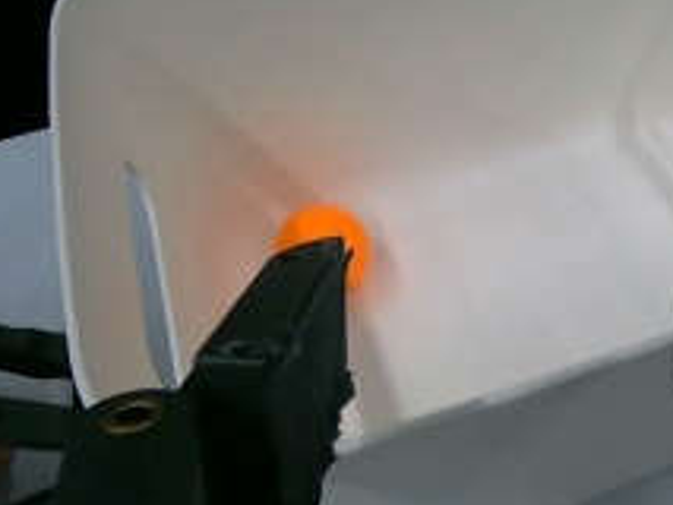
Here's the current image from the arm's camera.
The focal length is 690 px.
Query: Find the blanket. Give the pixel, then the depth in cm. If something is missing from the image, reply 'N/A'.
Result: N/A
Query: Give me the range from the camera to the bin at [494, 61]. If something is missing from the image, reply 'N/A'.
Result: 29.7 cm
